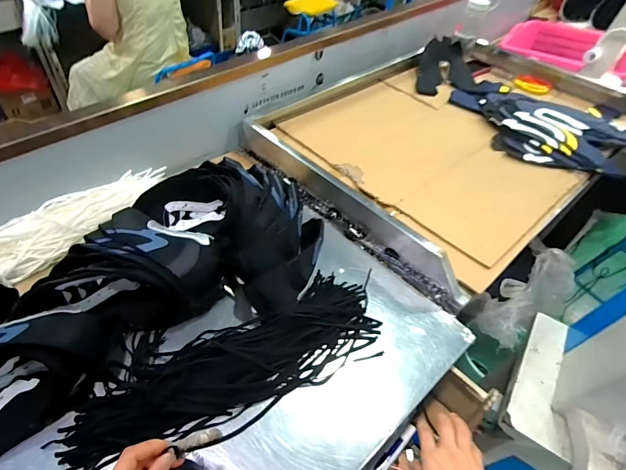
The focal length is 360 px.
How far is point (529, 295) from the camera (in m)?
1.109
